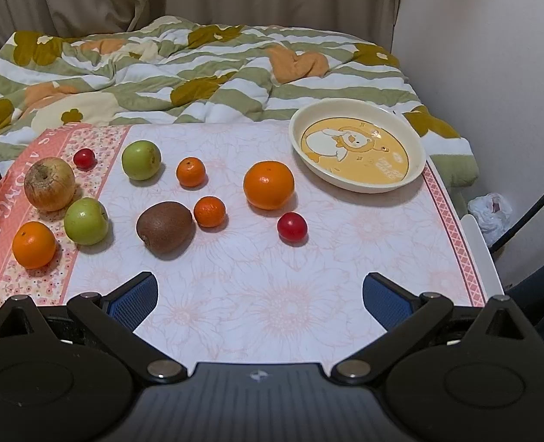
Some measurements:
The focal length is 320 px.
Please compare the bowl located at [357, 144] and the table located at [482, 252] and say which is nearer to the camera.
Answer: table
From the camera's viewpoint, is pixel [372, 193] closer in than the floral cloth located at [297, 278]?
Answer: No.
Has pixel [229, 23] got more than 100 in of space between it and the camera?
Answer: No.
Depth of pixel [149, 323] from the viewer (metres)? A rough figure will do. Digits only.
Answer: 0.29
